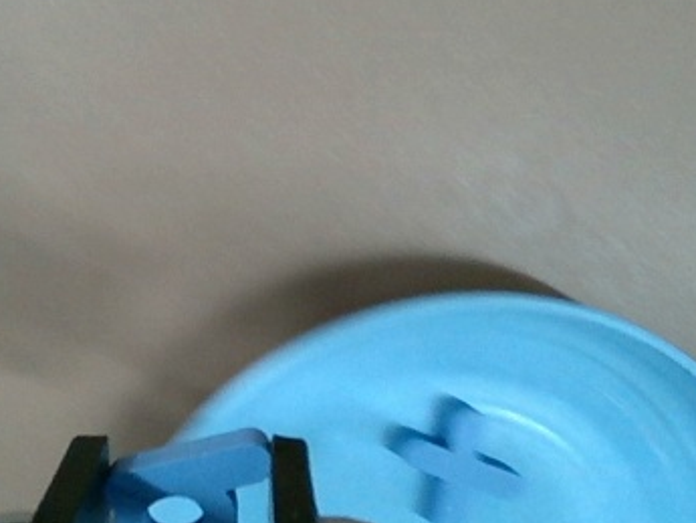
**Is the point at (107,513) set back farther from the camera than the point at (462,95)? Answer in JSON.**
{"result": false}

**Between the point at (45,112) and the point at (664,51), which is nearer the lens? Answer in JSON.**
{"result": "point at (45,112)"}

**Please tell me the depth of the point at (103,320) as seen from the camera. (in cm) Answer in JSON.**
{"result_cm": 21.7}

